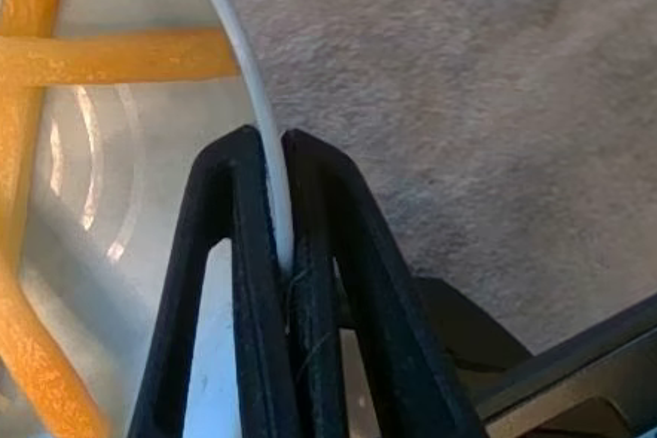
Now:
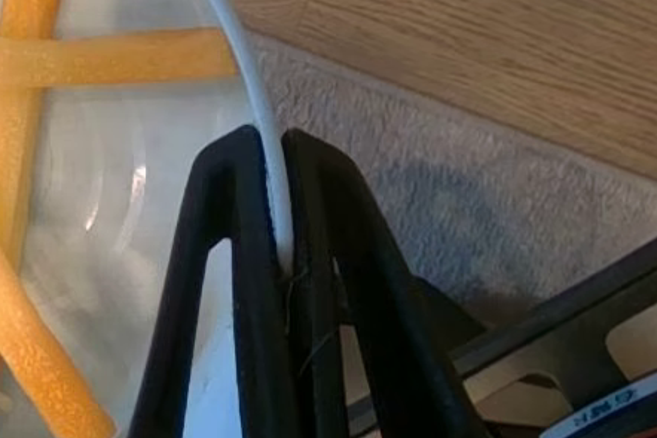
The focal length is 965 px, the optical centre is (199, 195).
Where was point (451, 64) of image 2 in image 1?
out of view
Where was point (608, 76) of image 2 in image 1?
out of view
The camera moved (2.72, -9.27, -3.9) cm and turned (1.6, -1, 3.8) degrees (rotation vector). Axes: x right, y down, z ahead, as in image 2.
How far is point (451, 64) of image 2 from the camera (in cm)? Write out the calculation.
Match in image 1: out of view, so can't triangulate
Depth by eye ≈ 74.5 cm
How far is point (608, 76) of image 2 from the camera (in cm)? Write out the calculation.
Match in image 1: out of view, so can't triangulate
Depth by eye ≈ 72.5 cm
